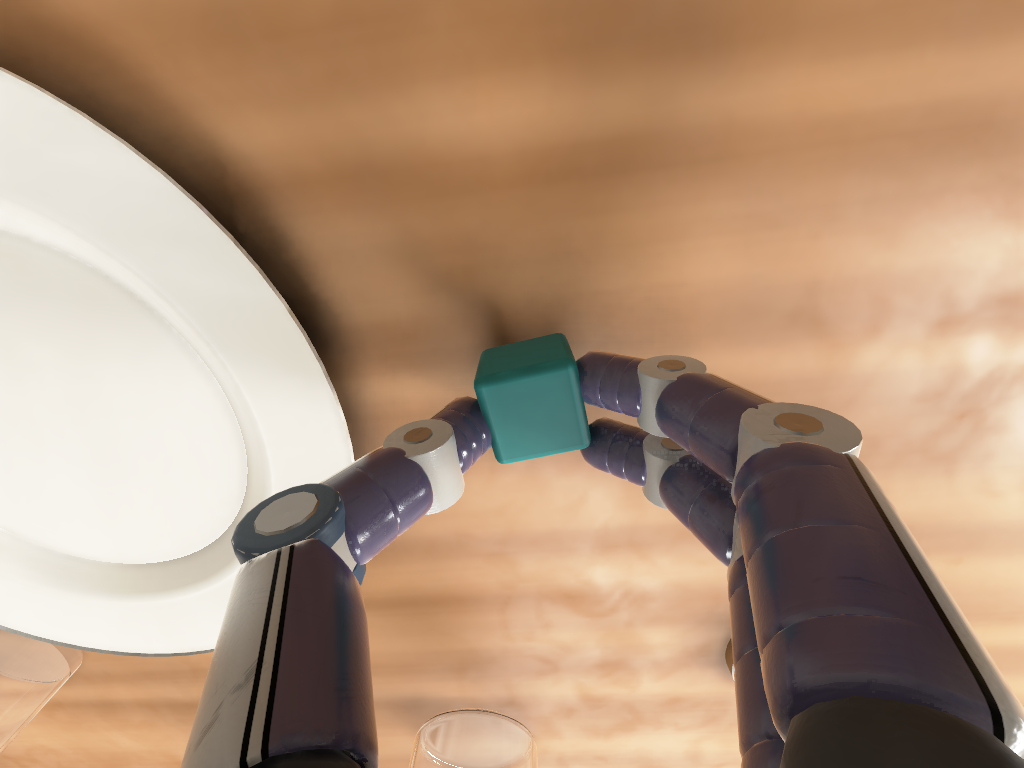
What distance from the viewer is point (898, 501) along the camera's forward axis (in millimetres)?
177

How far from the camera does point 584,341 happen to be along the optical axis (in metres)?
0.151

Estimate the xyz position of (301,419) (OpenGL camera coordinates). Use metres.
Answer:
(-0.078, -0.013, -0.150)

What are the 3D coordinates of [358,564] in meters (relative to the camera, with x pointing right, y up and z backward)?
(-0.033, -0.039, -0.087)

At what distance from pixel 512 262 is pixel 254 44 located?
96 mm

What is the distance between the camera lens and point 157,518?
0.188 m

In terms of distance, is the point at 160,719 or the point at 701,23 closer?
the point at 701,23

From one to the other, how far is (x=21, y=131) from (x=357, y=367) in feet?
0.361

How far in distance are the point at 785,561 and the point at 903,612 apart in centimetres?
1.1

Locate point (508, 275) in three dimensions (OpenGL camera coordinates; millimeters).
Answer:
(-1, 38, -142)

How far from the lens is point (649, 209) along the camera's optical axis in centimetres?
13.2

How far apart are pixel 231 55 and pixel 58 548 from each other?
239mm

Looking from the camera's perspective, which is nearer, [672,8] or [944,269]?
[672,8]

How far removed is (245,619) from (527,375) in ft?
0.254

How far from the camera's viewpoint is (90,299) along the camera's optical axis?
0.476 ft

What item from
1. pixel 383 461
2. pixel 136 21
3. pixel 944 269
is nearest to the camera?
pixel 383 461

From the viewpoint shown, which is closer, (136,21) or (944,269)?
(136,21)

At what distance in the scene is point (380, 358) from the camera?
157 mm

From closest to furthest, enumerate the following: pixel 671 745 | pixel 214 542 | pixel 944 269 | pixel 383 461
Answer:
pixel 383 461 < pixel 944 269 < pixel 214 542 < pixel 671 745

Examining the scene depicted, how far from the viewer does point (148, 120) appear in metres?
0.126

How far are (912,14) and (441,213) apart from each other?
0.465 feet

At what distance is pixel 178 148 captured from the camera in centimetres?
12.9

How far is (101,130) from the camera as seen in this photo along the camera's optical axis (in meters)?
0.112
